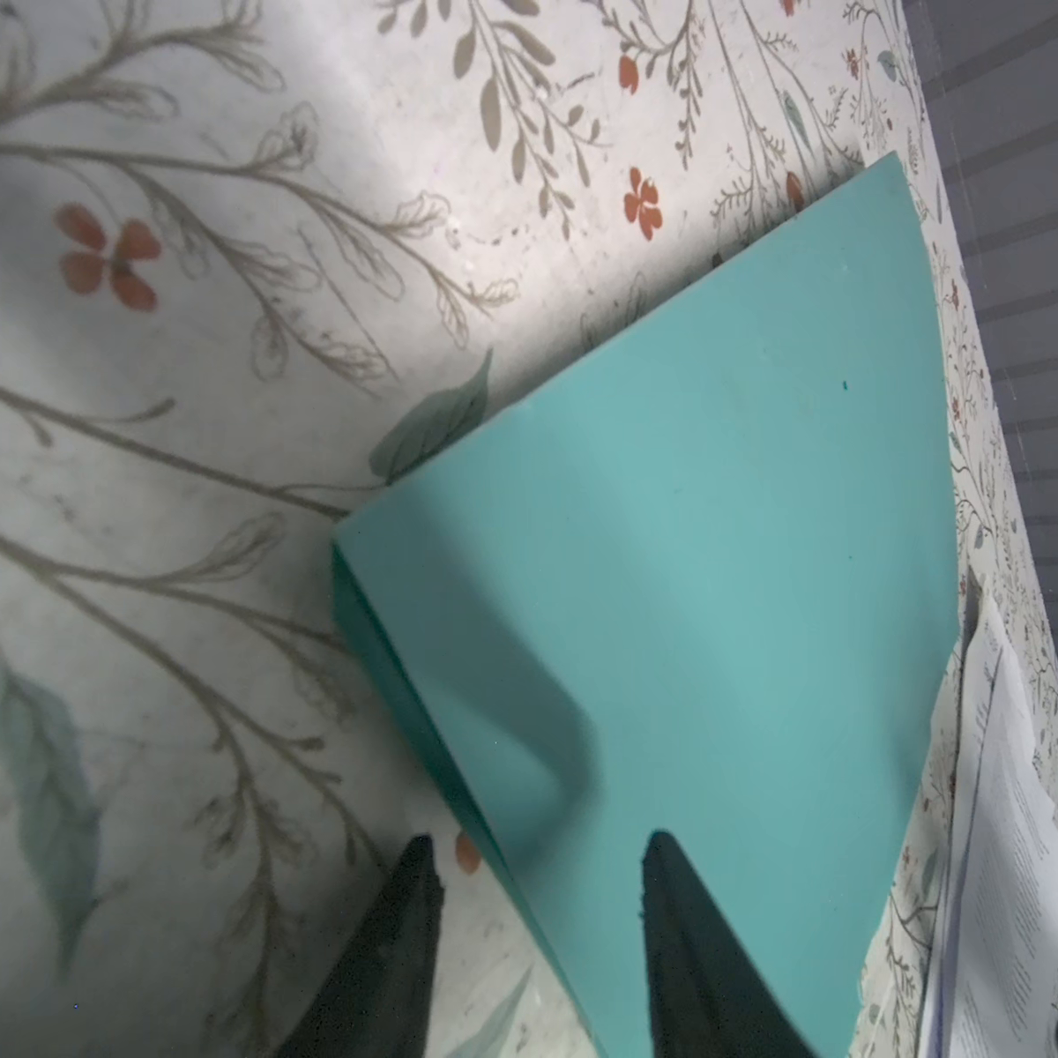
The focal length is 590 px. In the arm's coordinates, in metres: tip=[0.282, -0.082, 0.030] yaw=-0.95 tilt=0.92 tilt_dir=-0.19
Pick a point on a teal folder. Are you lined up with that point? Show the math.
Teal folder: at (646, 597)
Spot straight below the gripper: (503, 860)
Offset right in the picture: about 0.035 m
Offset up in the picture: about 0.042 m
Picture right, in the arm's axes = (cos(yaw), sin(yaw)) = (cos(-0.95), sin(-0.95)) = (0.582, -0.813)
Picture up, in the arm's axes = (-sin(yaw), cos(yaw)) = (0.813, 0.582)
Move = offset right * picture right + offset up * picture up = 0.035 * (0.582, -0.813) + 0.042 * (0.813, 0.582) = (0.055, -0.004) m
Goal = tip + move = (0.282, -0.082) + (0.055, -0.004) = (0.337, -0.086) m
Length of the move = sqrt(0.055^2 + (-0.004)^2) = 0.055 m
Lined up (within 0.02 m)? 0.055 >= 0.02, so no
